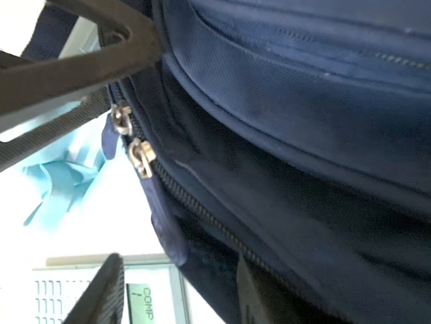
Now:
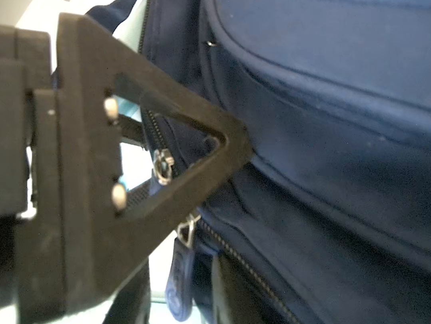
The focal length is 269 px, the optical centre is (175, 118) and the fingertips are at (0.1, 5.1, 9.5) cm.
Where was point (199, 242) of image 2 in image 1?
[167, 194]
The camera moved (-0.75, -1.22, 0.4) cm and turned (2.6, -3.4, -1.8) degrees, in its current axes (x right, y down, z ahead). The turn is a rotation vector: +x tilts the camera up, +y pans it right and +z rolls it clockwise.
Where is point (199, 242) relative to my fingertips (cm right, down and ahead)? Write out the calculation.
Same point in image 1: (167, 194)
Lens distortion: small
With the camera's turn undone = (167, 194) rotated by (-2.6, 3.4, 1.8) degrees = (180, 207)
Shift in y = 207 − 242 = -35 px
Pixels from centre = 207 − 118 = 89 px
Depth = (focal length × move down − pixels from centre × move ahead) / shift = (269 × (-1.22) − 89 × 0.4) / (-35) = (-328.18 − 35.6) / (-35) = -363.78 / (-35) = 10.4 cm
Right of the camera ≈ 0.9 cm
Down from the camera ≈ 4.5 cm
Offset = (right, down, depth) − fingertips = (0.9, 4.5, 10.4) − (0.1, 5.1, 9.5) = (0.8, -0.6, 0.9) cm
Between the fingers? maybe
